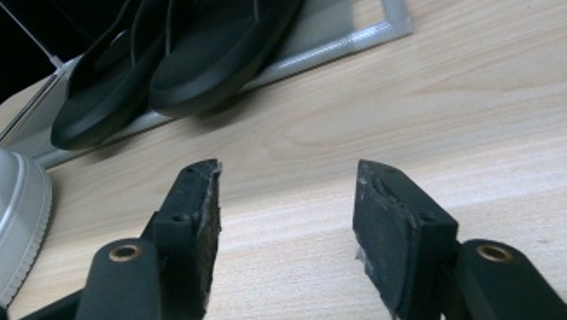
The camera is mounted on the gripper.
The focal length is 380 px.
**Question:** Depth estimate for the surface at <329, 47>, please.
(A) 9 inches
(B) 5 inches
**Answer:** (A) 9 inches

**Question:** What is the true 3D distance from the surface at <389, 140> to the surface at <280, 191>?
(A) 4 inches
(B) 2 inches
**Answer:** (B) 2 inches

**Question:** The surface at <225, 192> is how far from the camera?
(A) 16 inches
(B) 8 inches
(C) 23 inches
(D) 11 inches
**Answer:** (B) 8 inches

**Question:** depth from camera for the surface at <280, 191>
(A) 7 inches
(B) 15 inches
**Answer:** (A) 7 inches

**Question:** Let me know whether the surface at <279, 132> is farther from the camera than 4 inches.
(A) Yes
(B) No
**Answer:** (A) Yes

